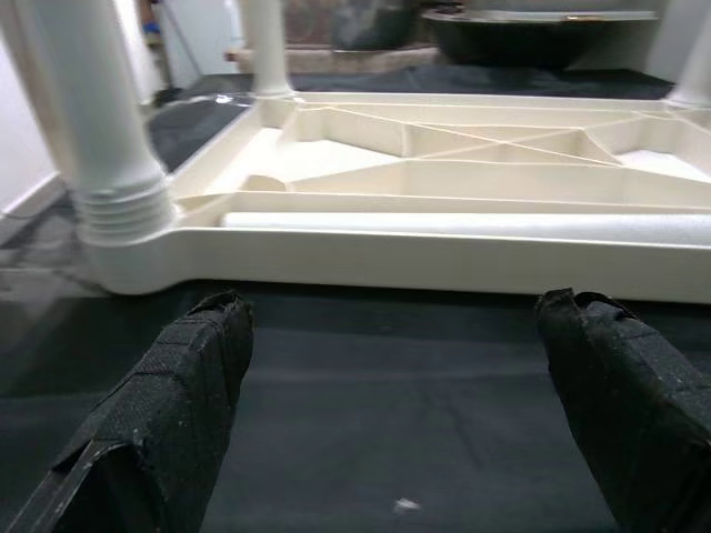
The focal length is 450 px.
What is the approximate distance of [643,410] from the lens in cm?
6.8

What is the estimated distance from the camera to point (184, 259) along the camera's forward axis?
237 millimetres

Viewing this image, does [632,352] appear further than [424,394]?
No

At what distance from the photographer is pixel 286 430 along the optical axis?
0.172m

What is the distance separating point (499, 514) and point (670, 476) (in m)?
0.098

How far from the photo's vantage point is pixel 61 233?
0.306 metres

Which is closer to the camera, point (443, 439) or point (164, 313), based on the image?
point (443, 439)

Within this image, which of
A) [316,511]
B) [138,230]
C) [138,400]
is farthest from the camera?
[138,230]

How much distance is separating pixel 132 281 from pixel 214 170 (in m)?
0.153

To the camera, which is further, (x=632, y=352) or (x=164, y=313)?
(x=164, y=313)

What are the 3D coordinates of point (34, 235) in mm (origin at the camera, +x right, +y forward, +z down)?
(-221, 305, -16)

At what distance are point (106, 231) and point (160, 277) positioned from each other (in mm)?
34

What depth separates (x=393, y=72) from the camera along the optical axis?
0.813 m

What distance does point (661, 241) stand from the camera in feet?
0.758

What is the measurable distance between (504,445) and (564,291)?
9.7cm

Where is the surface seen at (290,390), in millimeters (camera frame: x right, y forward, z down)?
(-29, 189, 54)

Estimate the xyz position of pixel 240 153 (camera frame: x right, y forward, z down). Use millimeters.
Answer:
(-111, 420, -99)

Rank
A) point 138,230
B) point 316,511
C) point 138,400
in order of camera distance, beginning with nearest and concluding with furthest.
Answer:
point 138,400 < point 316,511 < point 138,230

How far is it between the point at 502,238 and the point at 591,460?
0.495 ft

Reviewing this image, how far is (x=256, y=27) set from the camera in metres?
0.477

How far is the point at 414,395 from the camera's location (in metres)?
0.187

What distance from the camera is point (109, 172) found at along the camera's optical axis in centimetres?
21.0

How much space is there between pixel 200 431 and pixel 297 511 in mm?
89
